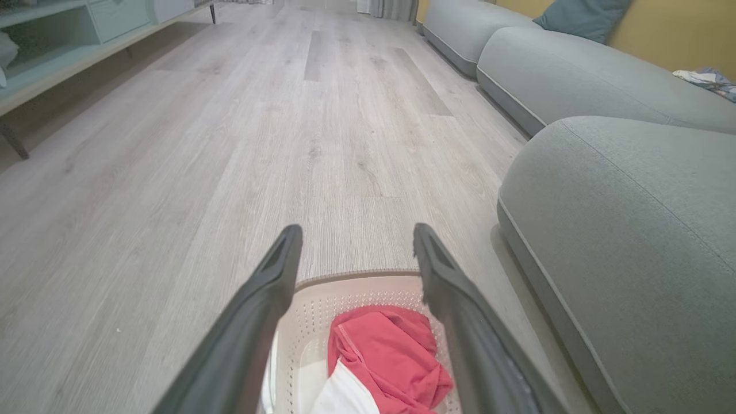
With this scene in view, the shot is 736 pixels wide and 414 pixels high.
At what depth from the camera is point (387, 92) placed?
4.822ft

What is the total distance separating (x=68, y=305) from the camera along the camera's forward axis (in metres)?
0.497

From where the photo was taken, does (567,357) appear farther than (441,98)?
No

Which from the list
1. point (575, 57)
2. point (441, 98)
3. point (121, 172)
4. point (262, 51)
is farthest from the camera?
point (262, 51)

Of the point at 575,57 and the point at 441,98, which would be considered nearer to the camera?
the point at 575,57

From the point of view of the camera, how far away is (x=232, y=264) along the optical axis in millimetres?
606

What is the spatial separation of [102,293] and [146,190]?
1.003 ft

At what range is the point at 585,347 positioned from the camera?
43.6cm

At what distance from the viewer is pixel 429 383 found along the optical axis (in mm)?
411

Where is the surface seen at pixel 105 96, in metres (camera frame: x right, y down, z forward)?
(-1.052, -0.410, 1.095)

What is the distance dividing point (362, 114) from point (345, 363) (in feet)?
3.350

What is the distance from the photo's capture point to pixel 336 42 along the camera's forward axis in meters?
2.096

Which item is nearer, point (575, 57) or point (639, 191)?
point (639, 191)

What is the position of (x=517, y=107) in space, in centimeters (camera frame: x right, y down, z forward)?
(69.5, -41.4, 127.5)

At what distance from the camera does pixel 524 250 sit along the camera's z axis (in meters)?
0.598

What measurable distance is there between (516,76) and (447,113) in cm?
35.4

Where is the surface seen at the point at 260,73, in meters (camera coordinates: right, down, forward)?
(-0.548, -0.646, 1.451)

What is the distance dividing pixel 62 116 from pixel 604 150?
1577 mm

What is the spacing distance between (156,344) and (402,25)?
3.370 meters

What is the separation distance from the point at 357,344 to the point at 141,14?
1620 mm

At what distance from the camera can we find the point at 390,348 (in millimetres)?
449

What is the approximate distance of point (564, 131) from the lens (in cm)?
53.5

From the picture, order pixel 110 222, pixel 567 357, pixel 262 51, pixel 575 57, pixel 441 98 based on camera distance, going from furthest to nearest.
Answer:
pixel 262 51 > pixel 441 98 > pixel 575 57 > pixel 110 222 > pixel 567 357
